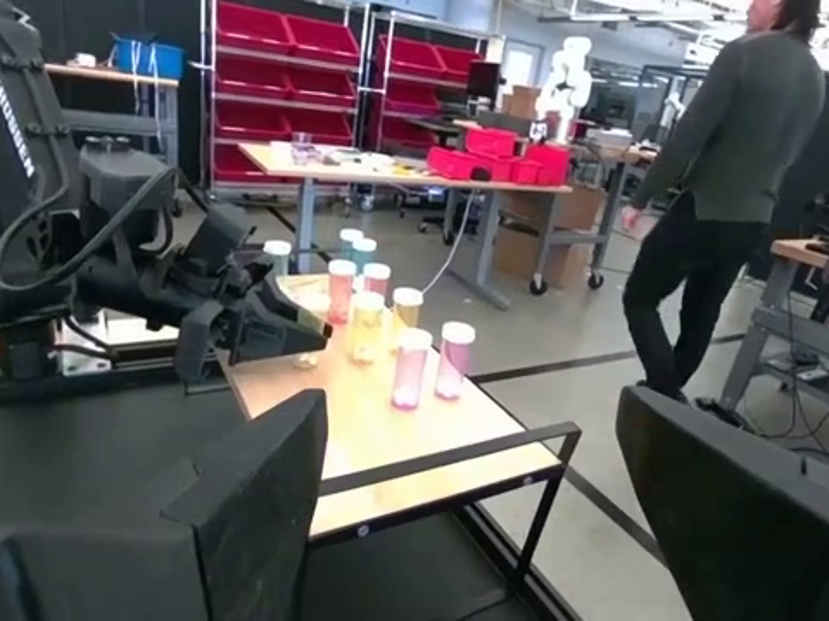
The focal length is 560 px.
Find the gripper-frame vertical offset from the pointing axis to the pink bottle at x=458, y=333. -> down: 119 millimetres
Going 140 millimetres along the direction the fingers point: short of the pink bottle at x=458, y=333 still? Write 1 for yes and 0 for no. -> 1
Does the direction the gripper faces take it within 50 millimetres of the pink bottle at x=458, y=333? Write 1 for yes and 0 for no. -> 0
